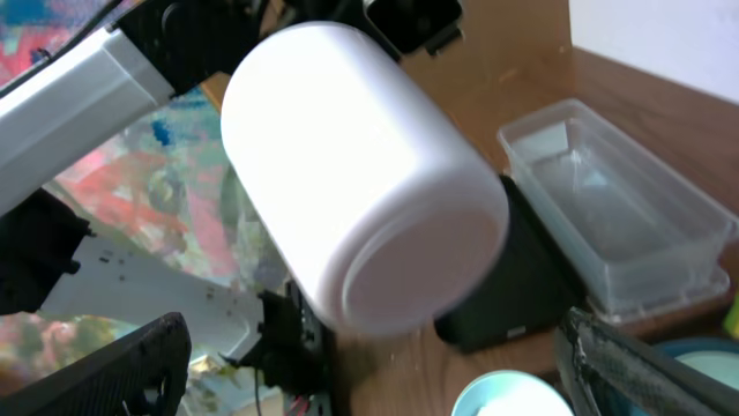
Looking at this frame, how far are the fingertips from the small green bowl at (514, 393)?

37.8 cm

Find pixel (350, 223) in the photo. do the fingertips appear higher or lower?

lower

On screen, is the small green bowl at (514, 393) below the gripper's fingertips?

yes

